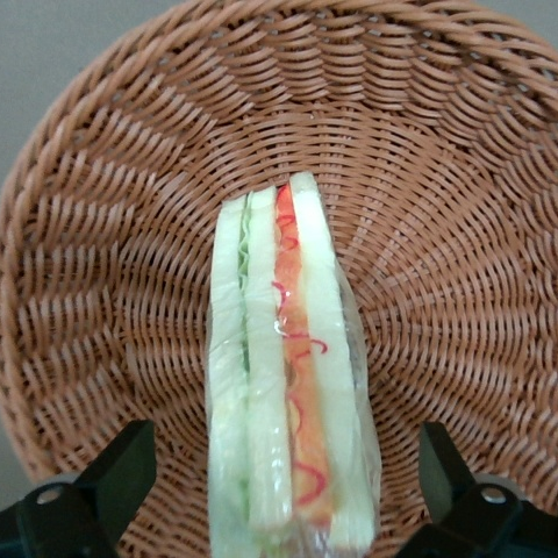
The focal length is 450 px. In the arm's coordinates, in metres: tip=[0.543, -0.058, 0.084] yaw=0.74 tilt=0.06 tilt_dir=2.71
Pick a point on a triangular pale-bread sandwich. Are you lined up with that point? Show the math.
Triangular pale-bread sandwich: at (287, 384)
Going straight down, the gripper lands at: (290, 429)
Error right in the image ≈ 0.002 m
Error up in the image ≈ 0.024 m
Image right, in the arm's axes = (cos(yaw), sin(yaw)) = (cos(0.74), sin(0.74)) = (0.738, 0.674)
Image up, in the arm's axes = (-sin(yaw), cos(yaw)) = (-0.674, 0.738)
Move = error right × image right + error up × image up = 0.002 × (0.738, 0.674) + 0.024 × (-0.674, 0.738) = (-0.015, 0.019) m
Goal = tip + move = (0.543, -0.058) + (-0.015, 0.019) = (0.528, -0.039) m
Distance to move = √((-0.015)² + 0.019²) = 0.024 m
Lined up (within 0.02 m)? 0.024 ≥ 0.02, so no
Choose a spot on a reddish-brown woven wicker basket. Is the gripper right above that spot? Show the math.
Reddish-brown woven wicker basket: at (507, 233)
Going straight down, the gripper lands at: (290, 429)
Error right in the image ≈ 0.103 m
Error up in the image ≈ 0.070 m
Image right, in the arm's axes = (cos(yaw), sin(yaw)) = (cos(0.74), sin(0.74)) = (0.738, 0.674)
Image up, in the arm's axes = (-sin(yaw), cos(yaw)) = (-0.674, 0.738)
Move = error right × image right + error up × image up = 0.103 × (0.738, 0.674) + 0.070 × (-0.674, 0.738) = (0.029, 0.121) m
Goal = tip + move = (0.543, -0.058) + (0.029, 0.121) = (0.572, 0.063) m
Distance to move = √(0.029² + 0.121²) = 0.124 m
Lined up (within 0.02 m)? 0.124 ≥ 0.02, so no
